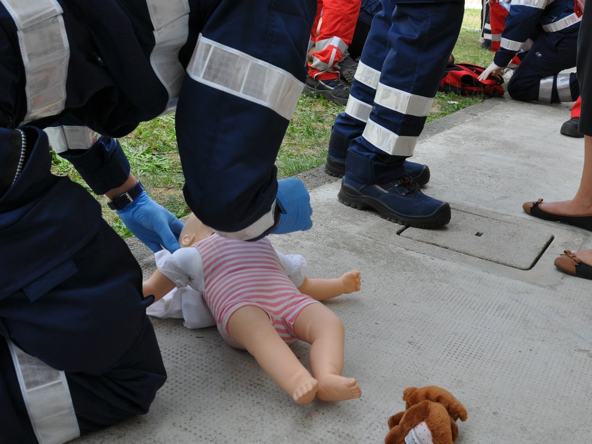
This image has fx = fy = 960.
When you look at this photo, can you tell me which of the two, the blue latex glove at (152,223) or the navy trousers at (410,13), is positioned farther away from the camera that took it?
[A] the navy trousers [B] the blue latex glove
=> [A]
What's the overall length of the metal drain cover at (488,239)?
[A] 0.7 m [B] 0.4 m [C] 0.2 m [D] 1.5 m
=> [B]
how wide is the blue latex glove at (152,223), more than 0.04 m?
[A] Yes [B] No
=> [A]
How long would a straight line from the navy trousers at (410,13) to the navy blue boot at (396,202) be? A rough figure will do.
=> 0.5 m
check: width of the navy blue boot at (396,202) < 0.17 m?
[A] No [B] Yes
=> [B]
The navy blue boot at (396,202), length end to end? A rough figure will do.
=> 0.3 m
